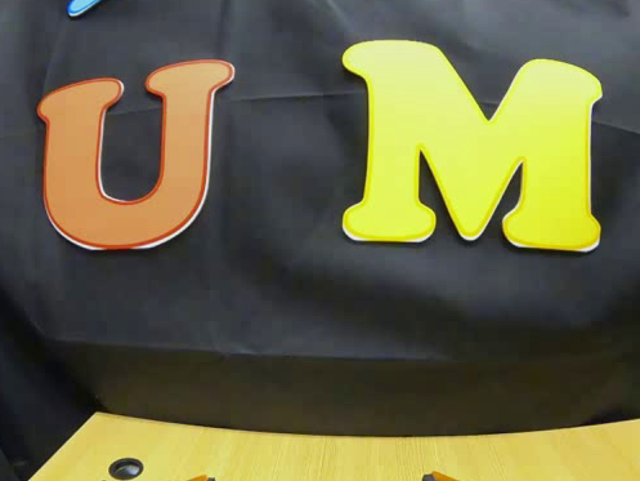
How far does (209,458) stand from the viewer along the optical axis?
0.50 m

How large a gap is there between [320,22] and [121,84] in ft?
0.96

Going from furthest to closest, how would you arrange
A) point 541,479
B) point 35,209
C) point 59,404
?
point 59,404, point 35,209, point 541,479

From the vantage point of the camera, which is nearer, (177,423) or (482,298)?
(482,298)

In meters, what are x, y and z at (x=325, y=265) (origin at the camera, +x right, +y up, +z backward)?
(0.006, -0.034, -0.502)

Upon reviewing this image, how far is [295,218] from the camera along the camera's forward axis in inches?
19.80

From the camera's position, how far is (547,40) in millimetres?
446

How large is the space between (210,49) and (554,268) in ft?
1.87

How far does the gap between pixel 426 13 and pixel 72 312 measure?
0.69 meters

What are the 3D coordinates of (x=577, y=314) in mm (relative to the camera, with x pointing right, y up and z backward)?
(358, -99, -484)

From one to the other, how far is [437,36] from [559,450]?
2.299 ft

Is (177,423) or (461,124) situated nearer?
(461,124)

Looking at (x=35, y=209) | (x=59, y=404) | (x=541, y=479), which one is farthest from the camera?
(x=59, y=404)

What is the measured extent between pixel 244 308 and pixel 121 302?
0.19 metres

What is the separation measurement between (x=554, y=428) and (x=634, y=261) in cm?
34.5

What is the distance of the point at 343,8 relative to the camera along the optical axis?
46.7cm

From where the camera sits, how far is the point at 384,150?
47.9 centimetres

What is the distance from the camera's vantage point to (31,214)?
0.54 metres

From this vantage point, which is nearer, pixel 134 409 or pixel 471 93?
pixel 471 93

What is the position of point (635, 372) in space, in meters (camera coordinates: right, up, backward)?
(0.512, -0.209, -0.489)

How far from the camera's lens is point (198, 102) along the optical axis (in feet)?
1.68

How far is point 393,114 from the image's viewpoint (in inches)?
18.65

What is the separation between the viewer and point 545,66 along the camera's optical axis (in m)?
0.45
